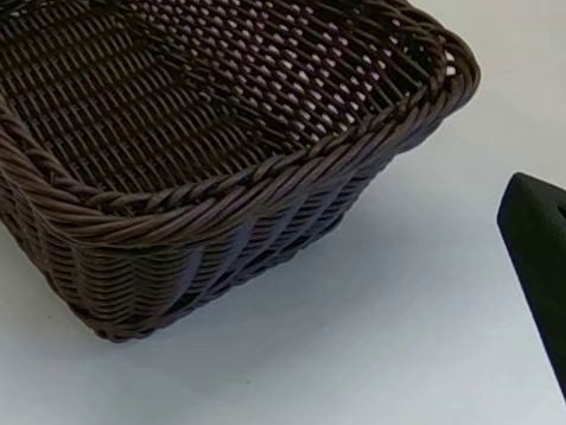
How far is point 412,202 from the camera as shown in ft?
1.583

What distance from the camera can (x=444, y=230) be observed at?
47.1 cm

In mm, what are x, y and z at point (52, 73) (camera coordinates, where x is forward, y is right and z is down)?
(472, -144, -89)

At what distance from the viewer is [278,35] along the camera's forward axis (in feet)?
1.512

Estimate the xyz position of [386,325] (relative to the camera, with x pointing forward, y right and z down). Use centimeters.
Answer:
(40.4, 4.9, 5.7)

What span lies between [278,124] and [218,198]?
0.631 feet

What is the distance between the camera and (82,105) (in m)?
0.457

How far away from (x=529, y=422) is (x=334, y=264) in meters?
0.120

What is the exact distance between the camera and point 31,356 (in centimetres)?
32.9

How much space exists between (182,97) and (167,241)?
22.8 centimetres

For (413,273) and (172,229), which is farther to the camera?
(413,273)

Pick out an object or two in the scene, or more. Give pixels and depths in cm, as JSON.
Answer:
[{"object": "dark brown basket", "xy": [134, 76], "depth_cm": 49.1}]

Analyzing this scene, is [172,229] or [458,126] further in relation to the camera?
[458,126]

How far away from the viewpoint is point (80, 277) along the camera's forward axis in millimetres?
310

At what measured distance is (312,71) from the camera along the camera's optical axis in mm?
450

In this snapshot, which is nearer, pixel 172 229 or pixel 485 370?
pixel 172 229

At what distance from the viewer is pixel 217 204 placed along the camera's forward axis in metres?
0.286

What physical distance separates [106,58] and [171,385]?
0.247m
